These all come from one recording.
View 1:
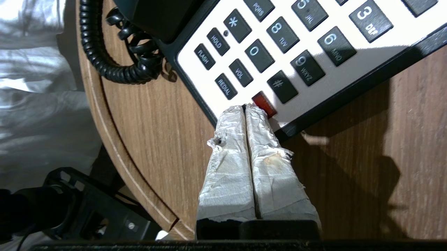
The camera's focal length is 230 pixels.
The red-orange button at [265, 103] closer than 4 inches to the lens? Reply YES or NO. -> NO
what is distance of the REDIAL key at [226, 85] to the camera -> 5.4 inches
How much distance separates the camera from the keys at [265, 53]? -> 4.7 inches
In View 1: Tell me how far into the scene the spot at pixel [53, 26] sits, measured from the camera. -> 13.1 inches
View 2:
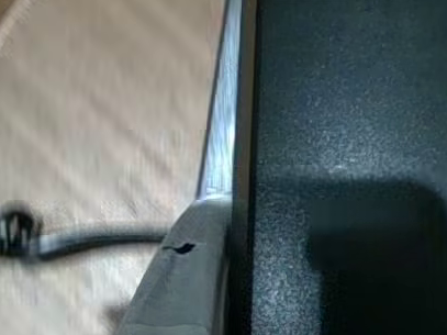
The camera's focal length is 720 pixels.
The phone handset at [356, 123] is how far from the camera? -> 4.4 inches
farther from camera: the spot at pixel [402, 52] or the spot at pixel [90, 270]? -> the spot at pixel [90, 270]
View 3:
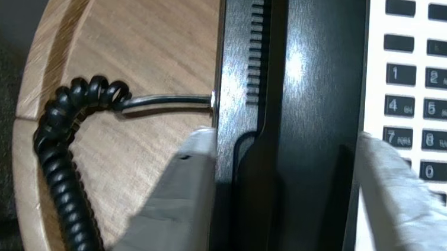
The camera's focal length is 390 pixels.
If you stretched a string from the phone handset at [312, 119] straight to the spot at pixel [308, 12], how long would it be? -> 1.6 inches
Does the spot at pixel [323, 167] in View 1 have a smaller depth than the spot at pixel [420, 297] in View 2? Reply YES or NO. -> NO
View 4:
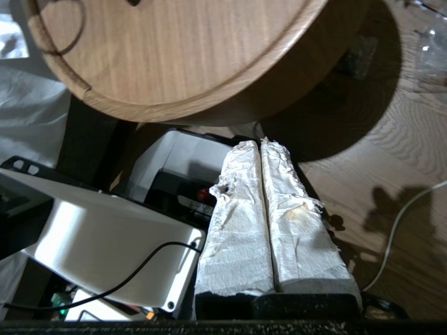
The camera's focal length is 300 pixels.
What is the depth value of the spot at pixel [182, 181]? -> 27.7 inches
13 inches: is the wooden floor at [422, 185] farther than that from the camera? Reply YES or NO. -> YES
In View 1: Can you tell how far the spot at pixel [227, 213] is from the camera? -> 2.9 inches
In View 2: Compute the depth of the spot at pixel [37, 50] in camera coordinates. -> 9.3 inches
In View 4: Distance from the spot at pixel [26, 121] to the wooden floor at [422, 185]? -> 36.9 inches
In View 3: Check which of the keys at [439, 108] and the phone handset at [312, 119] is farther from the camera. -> the keys
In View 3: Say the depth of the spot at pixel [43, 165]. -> 7.6 inches
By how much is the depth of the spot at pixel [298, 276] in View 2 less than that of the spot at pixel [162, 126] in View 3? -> 4.2 inches
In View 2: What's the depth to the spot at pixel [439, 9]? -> 4.5 inches
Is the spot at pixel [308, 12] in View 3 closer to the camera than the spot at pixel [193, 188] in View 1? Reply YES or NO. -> YES
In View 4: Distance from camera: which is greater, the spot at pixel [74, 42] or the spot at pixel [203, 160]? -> the spot at pixel [203, 160]
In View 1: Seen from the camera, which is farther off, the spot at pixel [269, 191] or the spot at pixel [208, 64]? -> the spot at pixel [208, 64]
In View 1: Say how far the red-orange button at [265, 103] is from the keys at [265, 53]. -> 1.1 inches
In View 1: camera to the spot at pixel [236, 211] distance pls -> 2.9 inches
